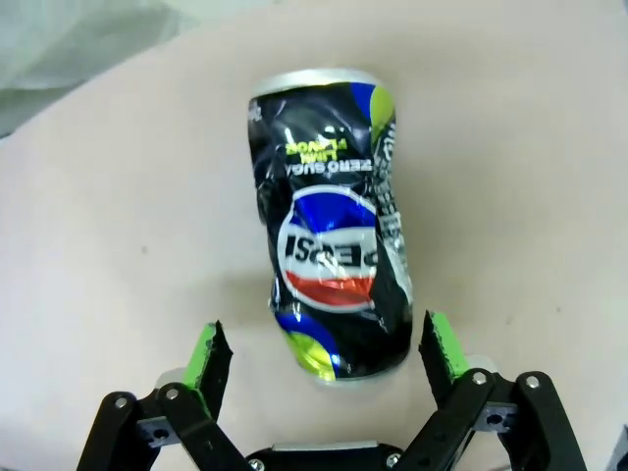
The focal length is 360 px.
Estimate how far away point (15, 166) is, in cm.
16.3
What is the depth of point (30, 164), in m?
0.16
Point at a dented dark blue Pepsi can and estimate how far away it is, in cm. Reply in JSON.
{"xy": [321, 123], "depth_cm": 10.8}
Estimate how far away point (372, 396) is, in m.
0.19
